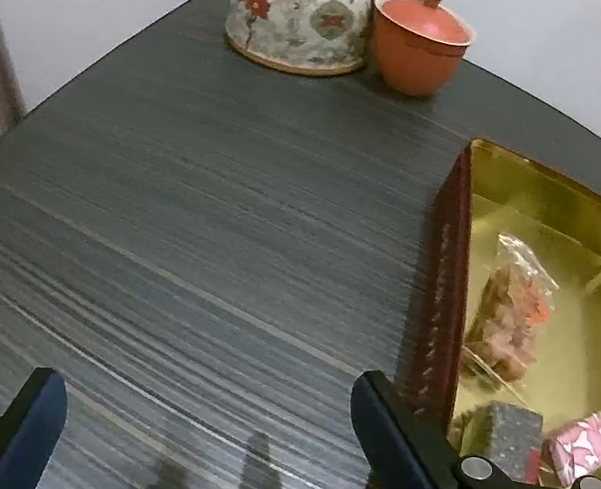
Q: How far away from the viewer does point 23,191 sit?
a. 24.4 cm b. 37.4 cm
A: a
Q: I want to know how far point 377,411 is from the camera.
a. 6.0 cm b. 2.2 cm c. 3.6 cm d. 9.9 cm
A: d
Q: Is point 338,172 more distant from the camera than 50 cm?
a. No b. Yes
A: a
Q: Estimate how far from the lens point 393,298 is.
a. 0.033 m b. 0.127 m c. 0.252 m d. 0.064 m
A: c
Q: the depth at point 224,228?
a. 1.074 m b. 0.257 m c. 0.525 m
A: b
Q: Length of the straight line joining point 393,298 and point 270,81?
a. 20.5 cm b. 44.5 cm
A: a
